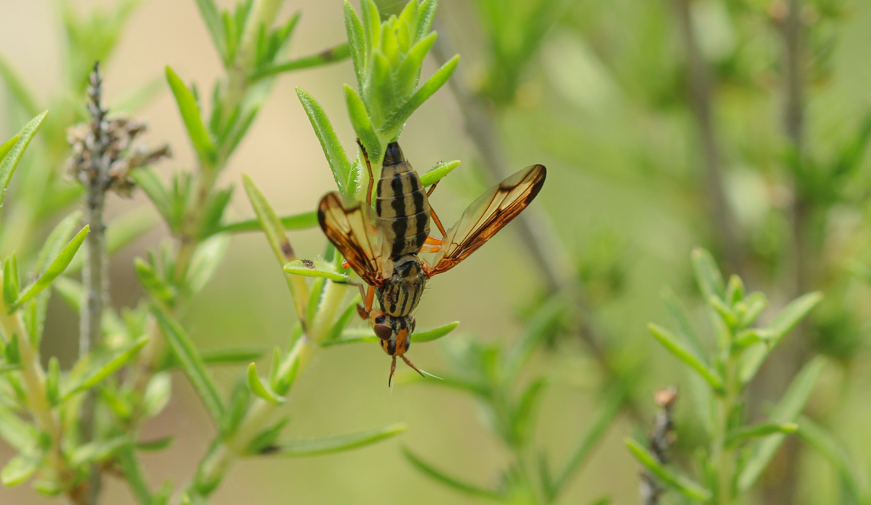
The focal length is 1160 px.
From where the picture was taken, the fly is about 69 mm away.
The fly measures 13 mm across.
